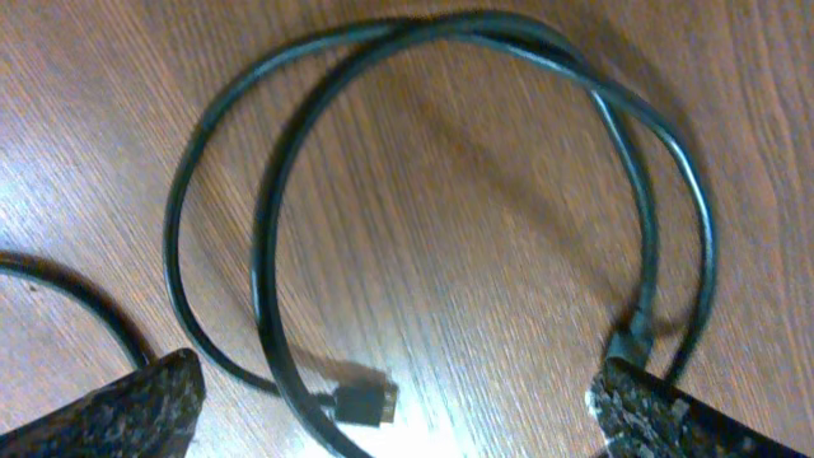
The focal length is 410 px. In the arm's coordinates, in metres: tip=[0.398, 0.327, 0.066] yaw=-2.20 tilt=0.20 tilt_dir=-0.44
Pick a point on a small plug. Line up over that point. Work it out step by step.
Small plug: pixel (365, 402)
Where the gripper would land: (413, 264)
Error right in the picture ~ -0.021 m
Error up in the picture ~ -0.068 m
Picture right, in the arm's axes = (cos(yaw), sin(yaw)) = (cos(-2.20), sin(-2.20)) = (-0.589, -0.808)
Picture up, in the arm's axes = (-sin(yaw), cos(yaw)) = (0.808, -0.589)
Move = error right * picture right + error up * picture up = -0.021 * (-0.589, -0.808) + (-0.068) * (0.808, -0.589) = (-0.043, 0.057) m
Target = tip + move = (0.398, 0.327) + (-0.043, 0.057) = (0.355, 0.384) m
Distance to move = sqrt((-0.043)**2 + 0.057**2) = 0.071 m
Lined up already (within 0.02 m)? 0.071 >= 0.02, so no
